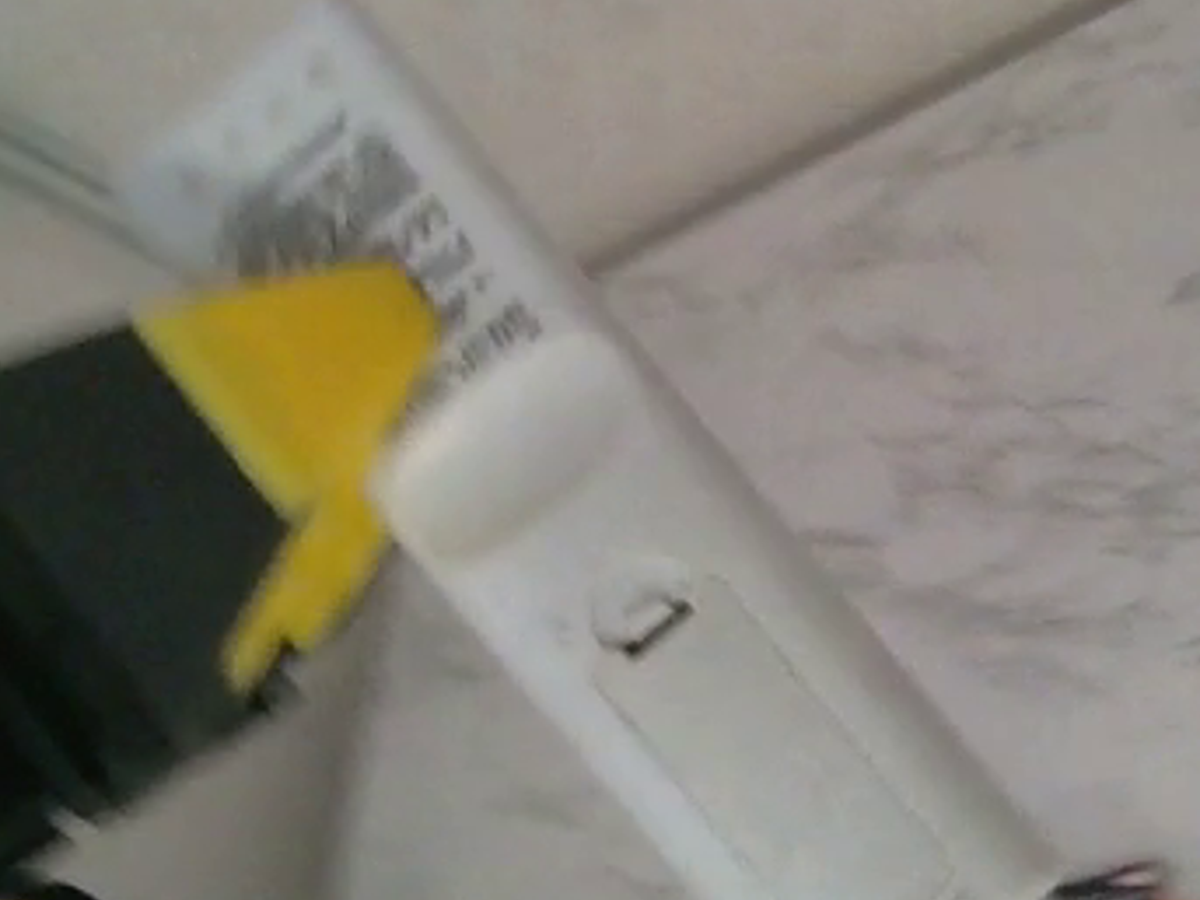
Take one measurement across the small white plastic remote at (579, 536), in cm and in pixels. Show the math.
Physical size ≈ 4.5 cm
Endpoints: (474, 623), (704, 434)
Apparent size = sqrt((704 - 474)^2 + (623 - 434)^2) = 298 px
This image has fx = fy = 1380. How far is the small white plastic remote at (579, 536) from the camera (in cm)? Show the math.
Distance = focal length * physical size / apparent size = 1380 * 4.5 / 298 = 20.8 cm
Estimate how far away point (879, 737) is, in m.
0.212
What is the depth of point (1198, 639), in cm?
49.5
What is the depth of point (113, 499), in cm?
18.3
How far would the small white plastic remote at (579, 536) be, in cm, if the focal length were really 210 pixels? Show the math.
Distance = focal length * physical size / apparent size = 210 * 4.5 / 298 = 3.2 cm
